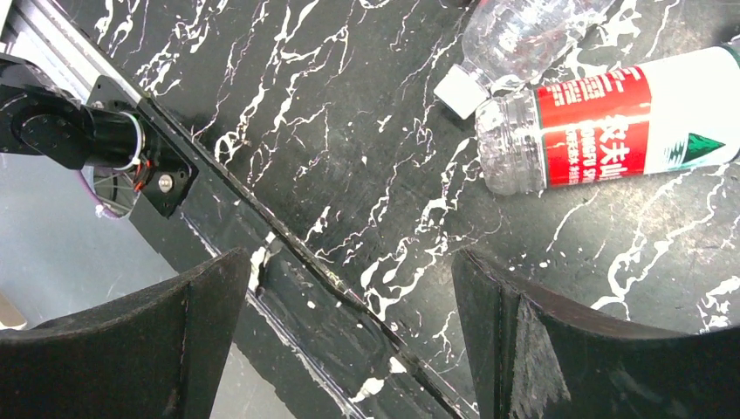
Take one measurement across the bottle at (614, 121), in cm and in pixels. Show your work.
Actual size: about 5.8 cm
Edges: (603, 74), (628, 175)
Size in pixels = sqrt((628 - 603)^2 + (175 - 74)^2) = 104 px
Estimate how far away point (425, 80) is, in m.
0.300
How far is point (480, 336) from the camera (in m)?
0.115
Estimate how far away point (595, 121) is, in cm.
19.9
